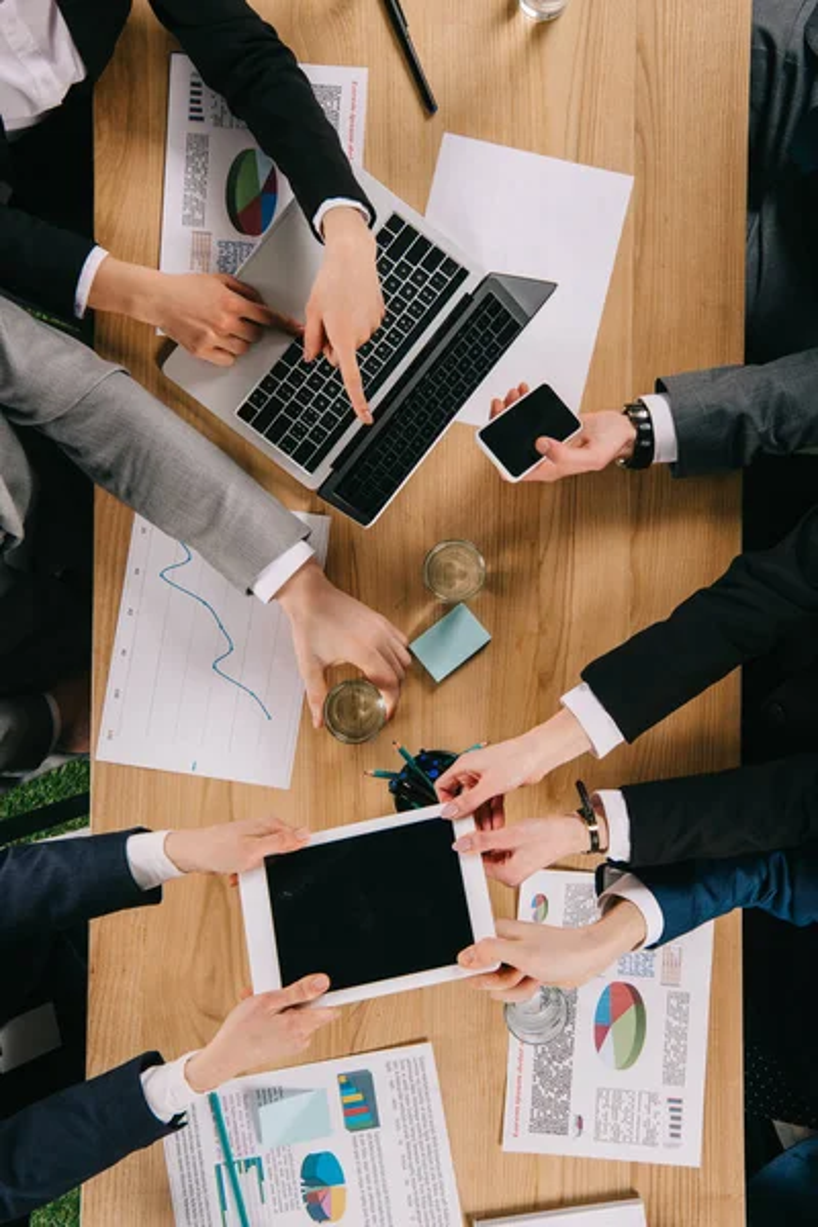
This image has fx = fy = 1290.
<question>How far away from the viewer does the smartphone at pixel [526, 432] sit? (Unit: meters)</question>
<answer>1.32 m</answer>
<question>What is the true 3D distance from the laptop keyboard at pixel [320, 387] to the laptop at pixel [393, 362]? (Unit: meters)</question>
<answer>0.08 m</answer>
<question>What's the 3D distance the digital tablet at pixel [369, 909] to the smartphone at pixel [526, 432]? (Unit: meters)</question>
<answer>0.50 m</answer>
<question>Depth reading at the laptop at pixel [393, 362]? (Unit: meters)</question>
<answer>1.36 m</answer>
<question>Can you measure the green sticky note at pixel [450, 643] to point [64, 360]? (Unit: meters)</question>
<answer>0.49 m</answer>
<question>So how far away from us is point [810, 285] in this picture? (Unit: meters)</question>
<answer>1.58 m</answer>
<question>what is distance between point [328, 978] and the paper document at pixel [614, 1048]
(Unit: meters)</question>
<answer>0.34 m</answer>
